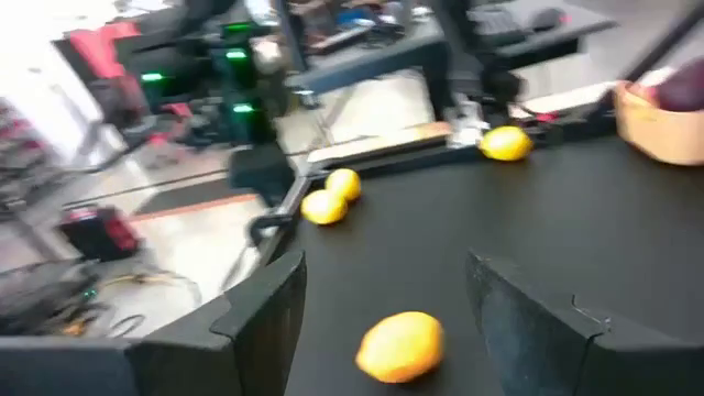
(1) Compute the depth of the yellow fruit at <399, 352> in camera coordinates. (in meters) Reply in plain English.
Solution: It's 0.305 m away.
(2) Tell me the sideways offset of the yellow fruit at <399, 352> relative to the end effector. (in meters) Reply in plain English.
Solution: Probably 0.028 m right.
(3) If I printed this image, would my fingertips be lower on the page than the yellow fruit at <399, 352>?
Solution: No.
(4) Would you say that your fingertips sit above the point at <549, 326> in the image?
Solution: Yes.
